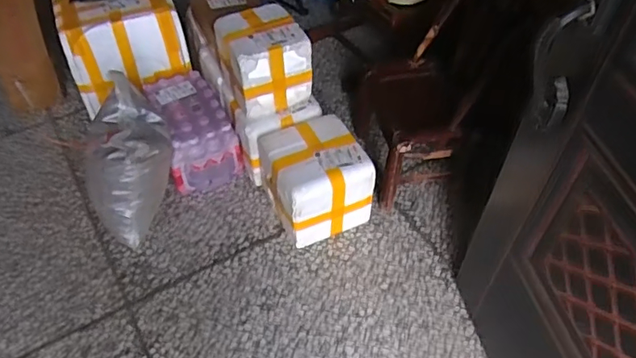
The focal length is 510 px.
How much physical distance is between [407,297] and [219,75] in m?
0.89

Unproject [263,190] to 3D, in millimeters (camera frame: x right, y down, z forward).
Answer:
(-179, 38, 1685)

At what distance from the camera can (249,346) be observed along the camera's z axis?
1367mm

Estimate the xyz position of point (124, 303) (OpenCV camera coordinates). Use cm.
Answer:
(-54.0, 34.8, 143.4)

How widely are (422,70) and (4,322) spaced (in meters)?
1.39

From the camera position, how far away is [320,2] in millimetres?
2294

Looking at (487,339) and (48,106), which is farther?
(48,106)

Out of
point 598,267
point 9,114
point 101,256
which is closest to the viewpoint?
point 598,267

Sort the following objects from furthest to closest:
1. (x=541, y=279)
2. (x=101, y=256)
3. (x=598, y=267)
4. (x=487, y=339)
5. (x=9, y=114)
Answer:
(x=9, y=114) → (x=101, y=256) → (x=487, y=339) → (x=541, y=279) → (x=598, y=267)

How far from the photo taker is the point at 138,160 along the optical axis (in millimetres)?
1393

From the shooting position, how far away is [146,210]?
155.3 centimetres

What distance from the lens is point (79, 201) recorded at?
165.0 centimetres

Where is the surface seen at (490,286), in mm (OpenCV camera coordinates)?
(419, 262, 1249)

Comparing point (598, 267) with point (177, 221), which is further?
point (177, 221)

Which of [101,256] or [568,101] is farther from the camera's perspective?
[101,256]

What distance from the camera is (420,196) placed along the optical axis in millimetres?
1683

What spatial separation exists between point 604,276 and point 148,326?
3.645ft

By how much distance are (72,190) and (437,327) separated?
121.6 cm

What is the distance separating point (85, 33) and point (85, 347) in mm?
892

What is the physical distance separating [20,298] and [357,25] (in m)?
1.47

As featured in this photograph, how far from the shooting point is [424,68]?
1.56 meters

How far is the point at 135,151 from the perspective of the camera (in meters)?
1.38

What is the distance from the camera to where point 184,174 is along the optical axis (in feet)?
5.19
